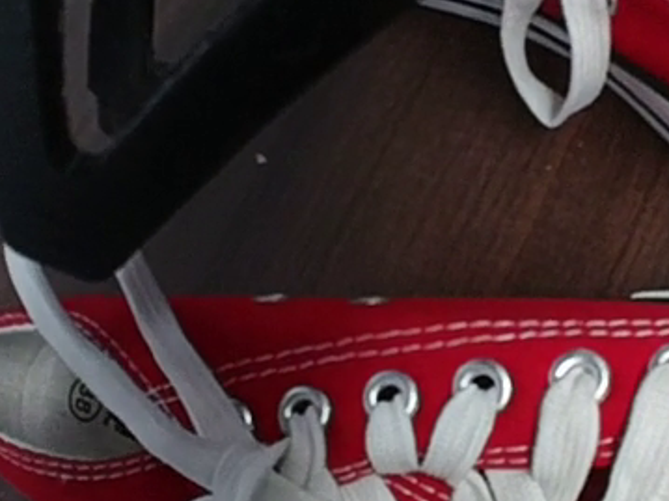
How far back from the lens is point (86, 315)? [inches] Tell me briefly.
5in from the camera.
In terms of depth, which comes first from the camera: point (397, 343) or point (319, 293)? Tell me briefly.
Point (397, 343), I think.
How far does point (187, 41) lie from the point of view of this shot? [inches] Tell me briefly.
Roughly 9in.
Which one is deeper in the image, point (300, 438) or point (69, 185)? Tell me briefly.
That's point (300, 438).
